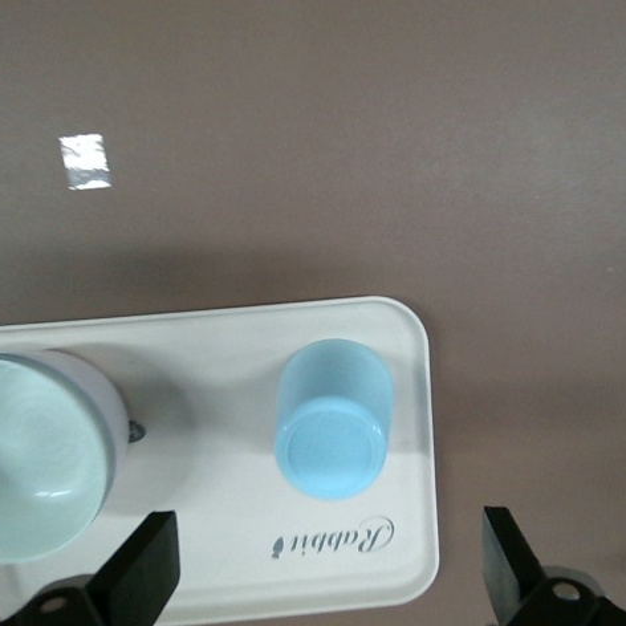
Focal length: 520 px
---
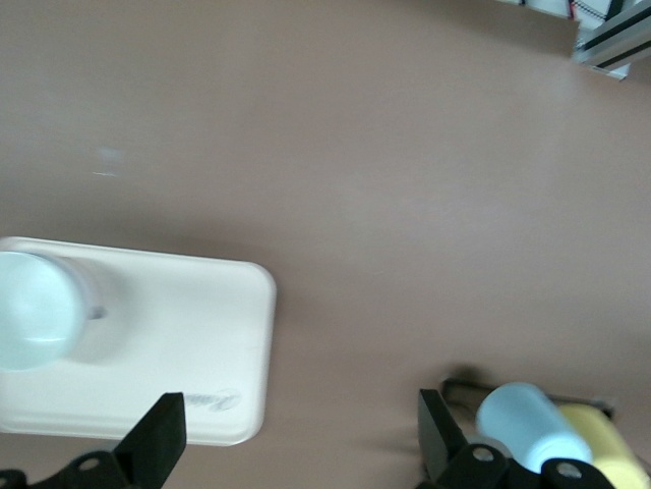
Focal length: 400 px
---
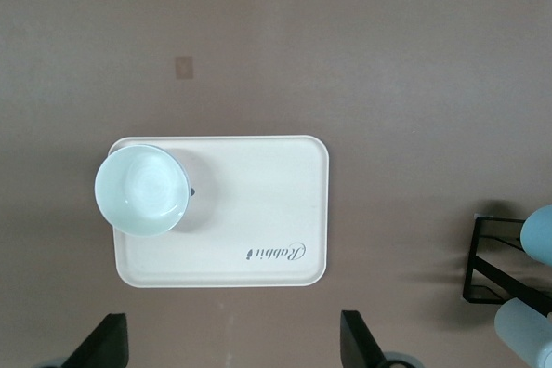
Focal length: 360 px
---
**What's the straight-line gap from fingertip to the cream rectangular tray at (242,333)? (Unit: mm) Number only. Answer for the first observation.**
185

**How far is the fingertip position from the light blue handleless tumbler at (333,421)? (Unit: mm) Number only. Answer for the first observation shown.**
88

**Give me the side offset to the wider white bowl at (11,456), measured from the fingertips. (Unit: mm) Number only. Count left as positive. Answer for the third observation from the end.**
213

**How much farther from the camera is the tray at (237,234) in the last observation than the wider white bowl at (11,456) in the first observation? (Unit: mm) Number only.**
205

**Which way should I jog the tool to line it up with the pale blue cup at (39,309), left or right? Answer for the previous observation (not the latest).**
left

